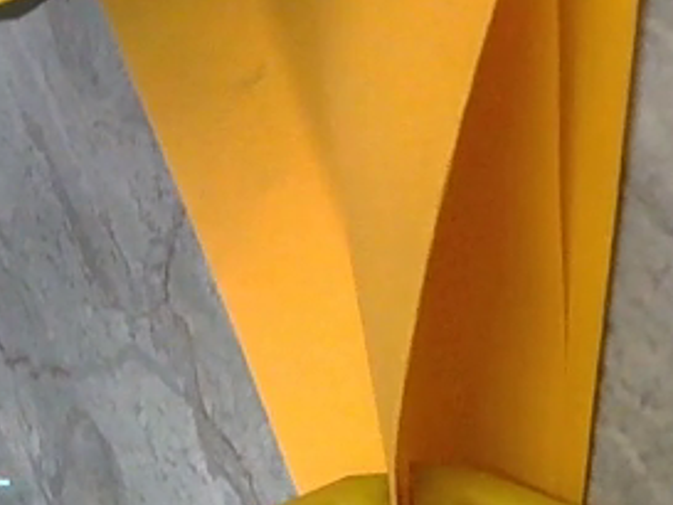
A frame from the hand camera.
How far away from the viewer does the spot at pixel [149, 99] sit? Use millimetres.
136 mm
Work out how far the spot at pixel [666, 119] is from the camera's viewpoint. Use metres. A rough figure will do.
0.07 m
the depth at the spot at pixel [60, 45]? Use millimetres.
163 mm
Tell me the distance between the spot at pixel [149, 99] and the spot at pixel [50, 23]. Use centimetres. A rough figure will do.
4 cm
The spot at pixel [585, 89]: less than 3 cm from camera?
no
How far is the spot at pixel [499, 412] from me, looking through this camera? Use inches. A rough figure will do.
4 in
